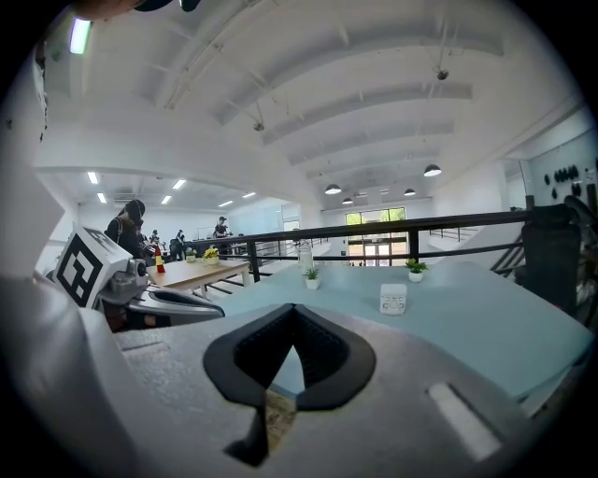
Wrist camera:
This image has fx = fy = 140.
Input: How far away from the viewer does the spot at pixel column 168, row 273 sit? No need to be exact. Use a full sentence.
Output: Relative to the camera, the spot at pixel column 168, row 273 sits at a depth of 1.0 meters.
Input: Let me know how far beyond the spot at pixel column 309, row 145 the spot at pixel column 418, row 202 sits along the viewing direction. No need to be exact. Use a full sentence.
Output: Along the viewing axis, the spot at pixel column 418, row 202 lies beyond the spot at pixel column 309, row 145 by 1.0 meters.
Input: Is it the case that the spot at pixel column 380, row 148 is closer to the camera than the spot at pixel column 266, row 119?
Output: No
